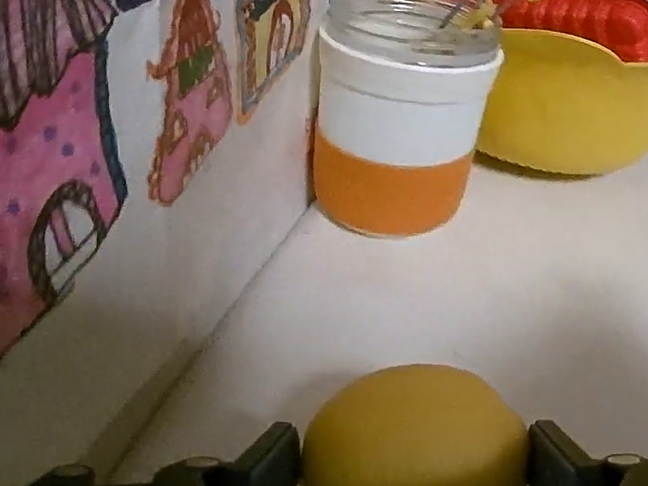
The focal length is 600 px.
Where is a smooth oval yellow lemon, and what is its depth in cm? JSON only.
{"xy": [413, 456], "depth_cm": 13.9}
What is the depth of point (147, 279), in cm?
15.1
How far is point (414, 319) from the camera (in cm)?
25.2
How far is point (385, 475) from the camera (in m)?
0.138
